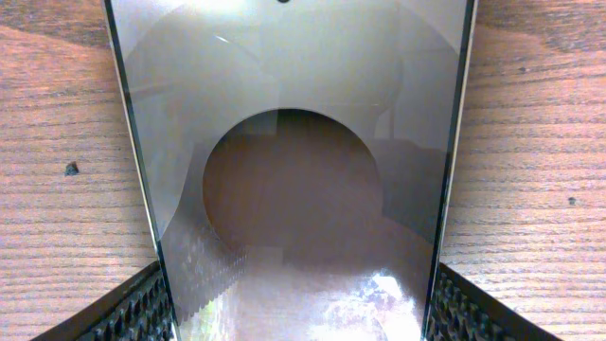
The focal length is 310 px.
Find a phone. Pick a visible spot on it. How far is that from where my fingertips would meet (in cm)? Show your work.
Where the fingertips would meet: at (302, 280), depth ≈ 9.5 cm
Phone: at (294, 96), depth ≈ 6.9 cm
Ahead = object depth − fingertip depth = 6.9 − 9.5 = -2.6 cm
Right of the fingertips ≈ -0.2 cm
Down from the fingertips ≈ -5.1 cm
Distance = √(ahead² + right² + down²) = √((-2.6)² + (-0.2)² + (-5.1)²) = 5.7 cm
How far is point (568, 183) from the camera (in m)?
0.084
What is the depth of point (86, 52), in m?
0.074
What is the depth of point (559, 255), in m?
0.092
